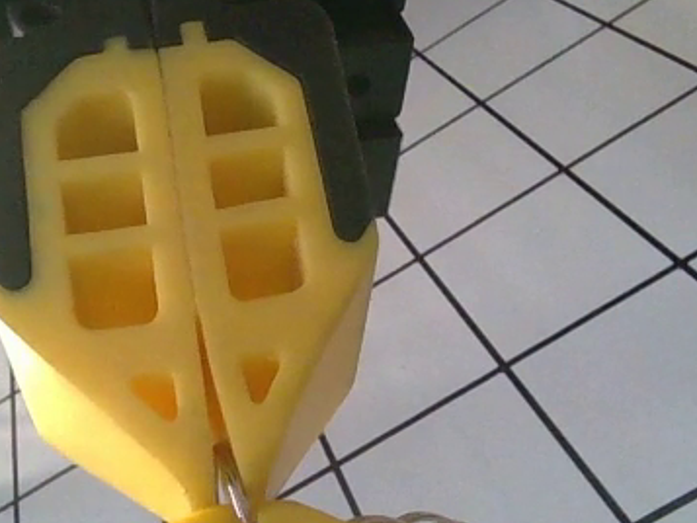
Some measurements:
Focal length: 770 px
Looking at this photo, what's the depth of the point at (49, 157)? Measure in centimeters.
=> approx. 9.8 cm
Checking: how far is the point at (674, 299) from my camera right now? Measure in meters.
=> approx. 0.396 m
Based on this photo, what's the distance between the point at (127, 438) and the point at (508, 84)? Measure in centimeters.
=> approx. 51.1 cm
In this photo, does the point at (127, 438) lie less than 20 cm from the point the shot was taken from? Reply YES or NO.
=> YES
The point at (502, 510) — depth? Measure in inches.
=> approx. 14.0 in
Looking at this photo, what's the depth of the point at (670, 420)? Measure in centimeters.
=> approx. 35.6 cm
